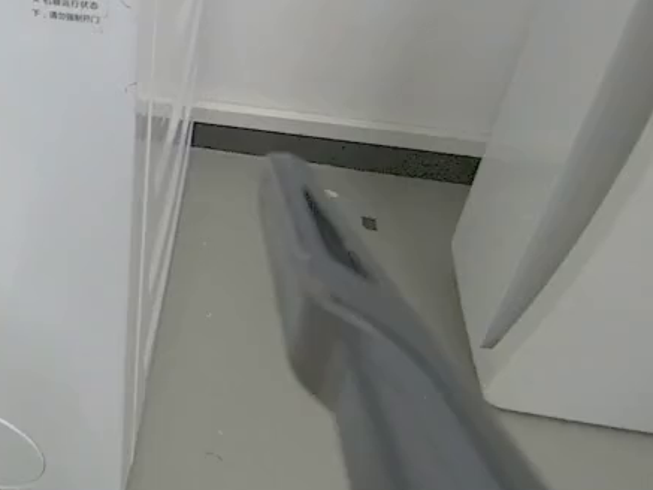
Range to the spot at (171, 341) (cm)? 73.9 centimetres
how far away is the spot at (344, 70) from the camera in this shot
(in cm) 89.0 centimetres
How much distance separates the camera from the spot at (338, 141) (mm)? 951 millimetres
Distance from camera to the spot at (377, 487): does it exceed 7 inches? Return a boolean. false
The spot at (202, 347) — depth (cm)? 74.3 centimetres
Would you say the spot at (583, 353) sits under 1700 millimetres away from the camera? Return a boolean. true
